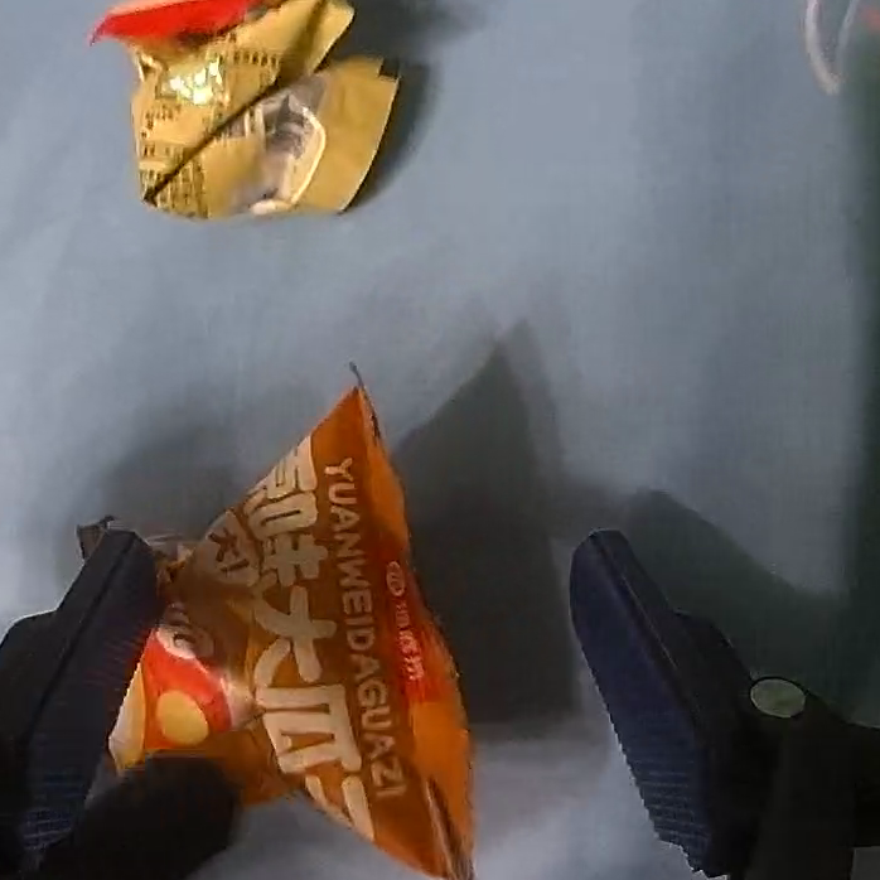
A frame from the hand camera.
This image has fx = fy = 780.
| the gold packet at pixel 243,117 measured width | 6.2 centimetres. |
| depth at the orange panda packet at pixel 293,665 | 10.7 centimetres. |
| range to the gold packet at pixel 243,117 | 16.9 centimetres. |
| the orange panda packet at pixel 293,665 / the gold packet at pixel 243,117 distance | 11.6 centimetres. |
